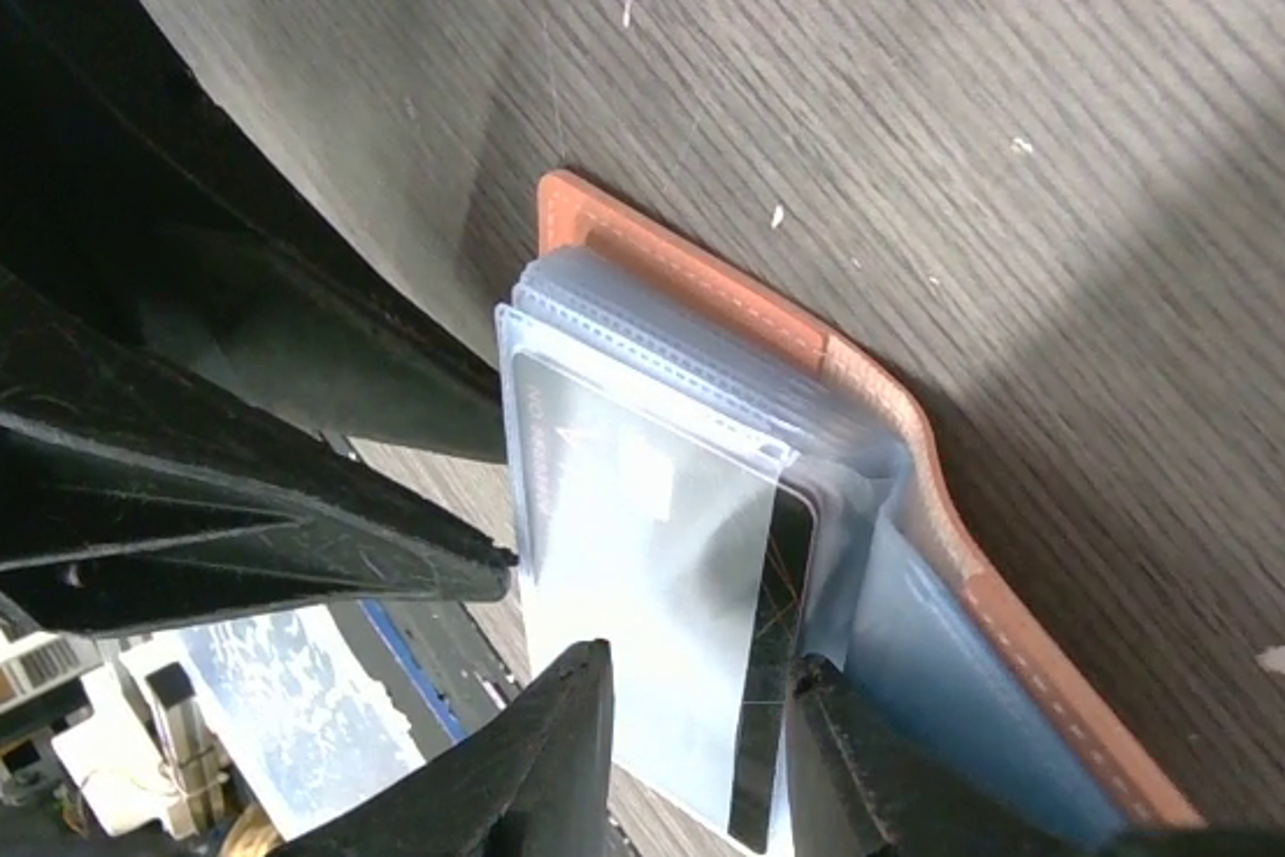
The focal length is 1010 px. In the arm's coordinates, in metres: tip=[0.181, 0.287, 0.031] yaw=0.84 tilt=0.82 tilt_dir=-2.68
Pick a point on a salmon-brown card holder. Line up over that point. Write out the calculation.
Salmon-brown card holder: at (586, 219)
Where the gripper would land: (715, 654)
Error right in the picture ≈ -0.042 m
Error up in the picture ≈ 0.054 m
Picture right, in the arm's axes = (cos(yaw), sin(yaw)) = (cos(0.84), sin(0.84)) = (0.667, 0.745)
Picture up, in the arm's axes = (-sin(yaw), cos(yaw)) = (-0.745, 0.667)
Move = error right × picture right + error up × picture up = -0.042 × (0.667, 0.745) + 0.054 × (-0.745, 0.667) = (-0.068, 0.005) m
New position = tip + move = (0.181, 0.287) + (-0.068, 0.005) = (0.113, 0.292) m
Length of the move = √((-0.068)² + 0.005²) = 0.068 m
Lined up before the move (within 0.02 m)? 0.068 ≥ 0.02, so no
